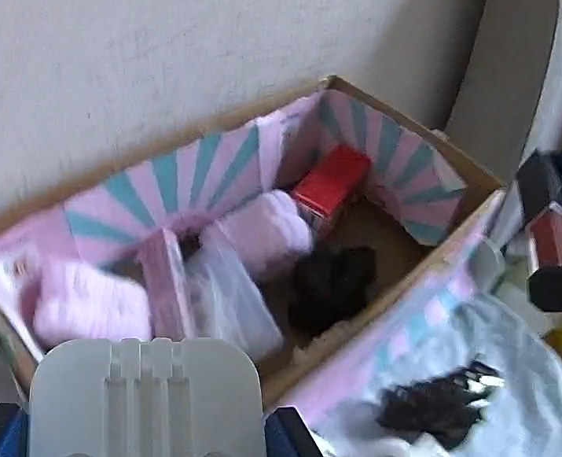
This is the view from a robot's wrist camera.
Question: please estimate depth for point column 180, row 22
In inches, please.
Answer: ~10.8in

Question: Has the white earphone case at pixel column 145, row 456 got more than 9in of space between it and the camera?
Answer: no

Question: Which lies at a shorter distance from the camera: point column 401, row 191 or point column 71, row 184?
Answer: point column 71, row 184

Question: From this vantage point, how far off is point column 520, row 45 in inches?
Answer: ~17.3in

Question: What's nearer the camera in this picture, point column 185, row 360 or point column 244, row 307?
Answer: point column 185, row 360

